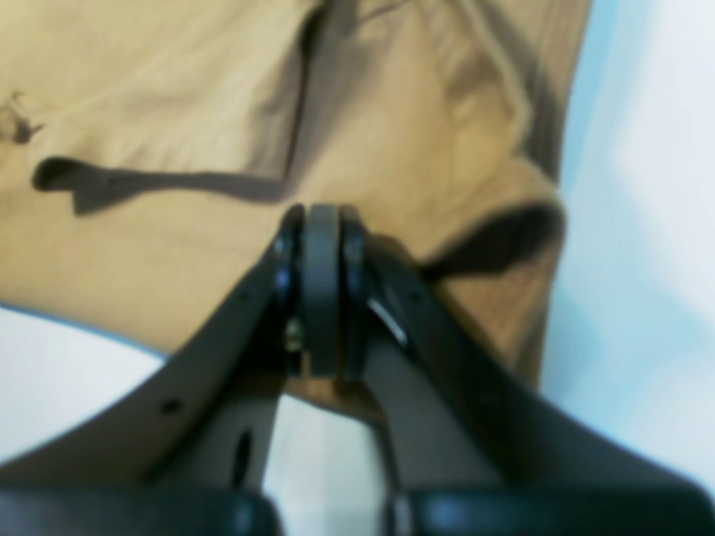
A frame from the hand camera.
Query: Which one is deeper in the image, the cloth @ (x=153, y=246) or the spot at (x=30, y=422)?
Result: the spot at (x=30, y=422)
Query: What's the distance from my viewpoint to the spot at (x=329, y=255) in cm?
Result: 9.2 cm
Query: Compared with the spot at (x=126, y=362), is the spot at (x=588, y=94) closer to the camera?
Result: yes
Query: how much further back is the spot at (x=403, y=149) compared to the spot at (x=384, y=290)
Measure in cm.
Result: 3.6 cm
